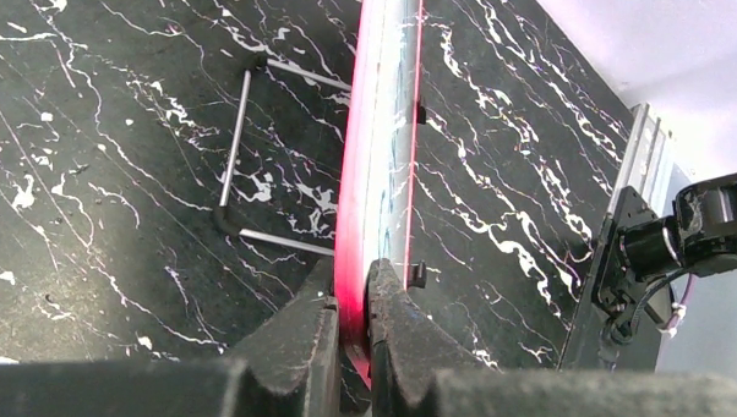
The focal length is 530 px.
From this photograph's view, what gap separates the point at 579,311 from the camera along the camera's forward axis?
550 mm

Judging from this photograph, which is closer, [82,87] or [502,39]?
[82,87]

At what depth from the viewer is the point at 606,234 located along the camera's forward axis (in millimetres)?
624

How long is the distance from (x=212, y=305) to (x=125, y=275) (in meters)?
0.056

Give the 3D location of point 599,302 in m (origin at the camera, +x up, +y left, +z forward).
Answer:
(-0.101, -0.246, 0.566)

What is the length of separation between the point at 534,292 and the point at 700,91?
453 millimetres

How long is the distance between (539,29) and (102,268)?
0.613 metres

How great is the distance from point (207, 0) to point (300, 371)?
0.413 metres

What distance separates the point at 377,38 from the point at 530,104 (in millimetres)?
547

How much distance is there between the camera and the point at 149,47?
14.87 inches

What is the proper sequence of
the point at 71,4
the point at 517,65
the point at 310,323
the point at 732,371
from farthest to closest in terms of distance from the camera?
the point at 732,371
the point at 517,65
the point at 71,4
the point at 310,323

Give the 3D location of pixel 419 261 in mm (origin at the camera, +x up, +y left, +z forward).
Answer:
(-45, -43, 451)

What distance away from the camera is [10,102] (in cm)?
31.4

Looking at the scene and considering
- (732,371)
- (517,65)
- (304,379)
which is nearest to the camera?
(304,379)

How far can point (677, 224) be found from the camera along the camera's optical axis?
571 mm

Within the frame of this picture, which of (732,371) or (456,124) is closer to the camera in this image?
(456,124)

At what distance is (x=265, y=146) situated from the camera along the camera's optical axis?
405 millimetres

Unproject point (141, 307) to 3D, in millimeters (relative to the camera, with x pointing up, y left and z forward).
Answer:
(-60, 138, 318)

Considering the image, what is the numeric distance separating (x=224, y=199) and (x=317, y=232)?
76 mm

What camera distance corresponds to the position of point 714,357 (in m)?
0.675

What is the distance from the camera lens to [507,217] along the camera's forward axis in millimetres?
536

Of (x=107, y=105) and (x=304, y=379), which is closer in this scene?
(x=304, y=379)

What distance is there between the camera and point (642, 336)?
599mm
